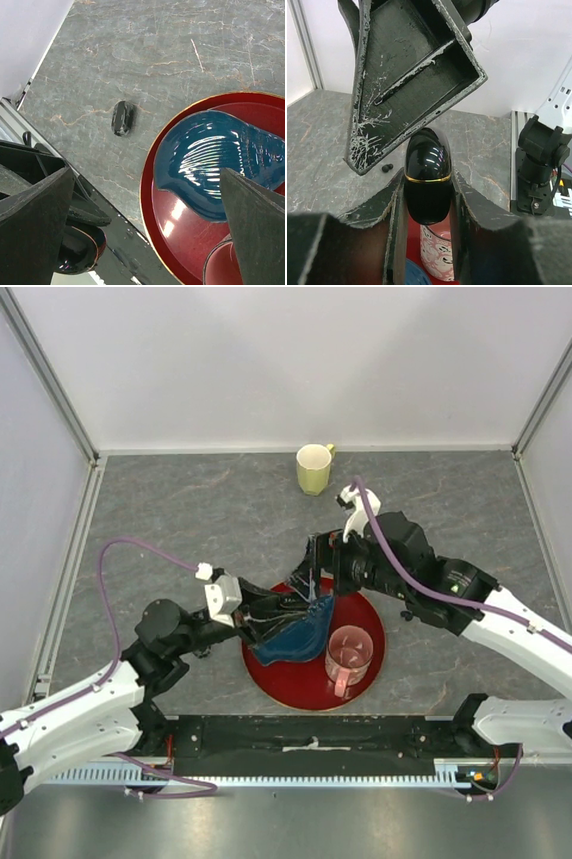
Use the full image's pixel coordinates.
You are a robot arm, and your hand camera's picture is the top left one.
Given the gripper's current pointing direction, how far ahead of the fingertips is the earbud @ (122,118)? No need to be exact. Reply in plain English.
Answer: The forward distance from the fingertips along the gripper's axis to the earbud @ (122,118) is 25cm.
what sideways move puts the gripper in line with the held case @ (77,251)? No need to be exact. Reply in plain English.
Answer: The lateral offset of the held case @ (77,251) from the gripper fingertips is 4cm left.
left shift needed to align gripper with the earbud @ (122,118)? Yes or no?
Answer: Yes
